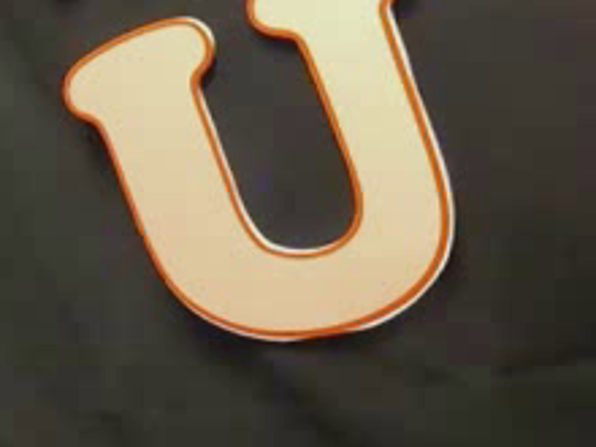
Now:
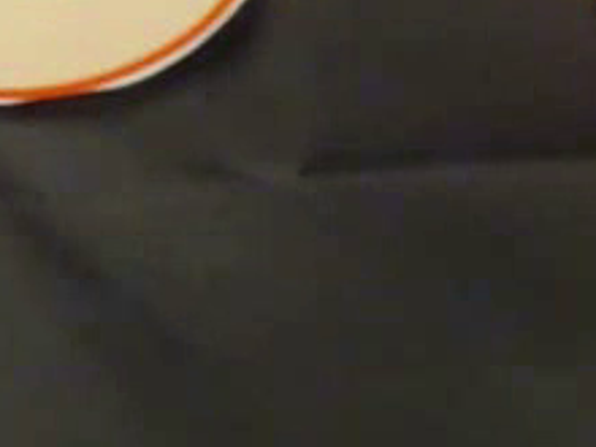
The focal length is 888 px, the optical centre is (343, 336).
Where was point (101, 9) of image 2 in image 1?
[346, 277]
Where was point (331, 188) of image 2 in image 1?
[517, 382]
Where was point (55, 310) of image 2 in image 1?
out of view
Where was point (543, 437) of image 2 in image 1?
out of view
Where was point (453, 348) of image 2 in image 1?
out of view
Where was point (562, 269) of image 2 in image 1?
out of view
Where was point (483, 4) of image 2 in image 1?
out of view
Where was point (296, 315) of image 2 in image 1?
out of view
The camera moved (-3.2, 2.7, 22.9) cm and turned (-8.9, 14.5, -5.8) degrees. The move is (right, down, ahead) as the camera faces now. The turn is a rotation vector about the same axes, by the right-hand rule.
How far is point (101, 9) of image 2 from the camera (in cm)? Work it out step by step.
In image 1: (346, 277)
Lens distortion: too large to triangulate
Depth by eye: about 42.2 cm
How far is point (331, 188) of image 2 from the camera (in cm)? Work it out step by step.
In image 1: (517, 382)
Lens distortion: too large to triangulate
Depth by eye: about 44.7 cm
